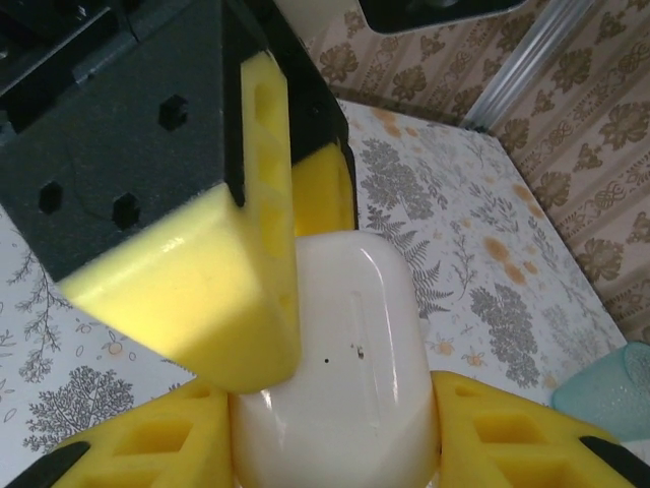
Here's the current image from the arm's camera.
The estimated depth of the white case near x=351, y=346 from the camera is 8 centimeters.
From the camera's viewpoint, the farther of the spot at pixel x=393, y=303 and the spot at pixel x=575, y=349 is the spot at pixel x=575, y=349.
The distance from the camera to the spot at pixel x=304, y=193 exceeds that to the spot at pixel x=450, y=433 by 4 centimeters.
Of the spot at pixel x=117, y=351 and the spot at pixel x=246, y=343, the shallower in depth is the spot at pixel x=246, y=343.
